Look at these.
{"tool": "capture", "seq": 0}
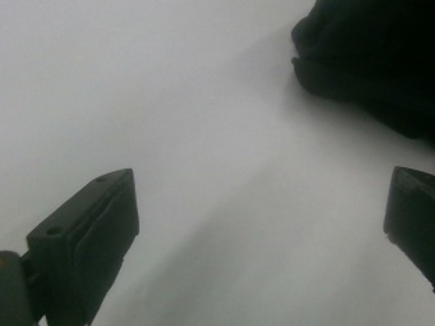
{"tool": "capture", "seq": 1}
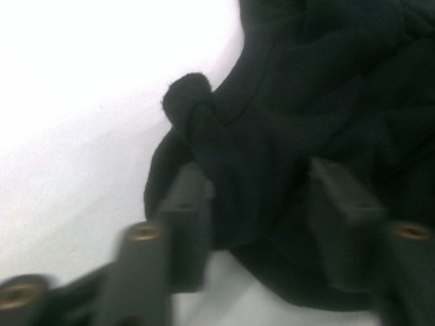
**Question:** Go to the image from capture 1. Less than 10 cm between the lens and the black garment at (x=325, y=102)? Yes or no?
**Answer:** No.

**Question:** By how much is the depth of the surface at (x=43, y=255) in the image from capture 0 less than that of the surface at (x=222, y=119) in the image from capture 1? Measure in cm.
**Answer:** 8.0 cm.

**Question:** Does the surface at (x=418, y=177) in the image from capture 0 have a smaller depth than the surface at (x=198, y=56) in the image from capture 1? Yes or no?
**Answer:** Yes.

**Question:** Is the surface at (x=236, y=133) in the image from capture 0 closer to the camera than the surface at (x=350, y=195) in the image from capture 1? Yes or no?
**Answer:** No.

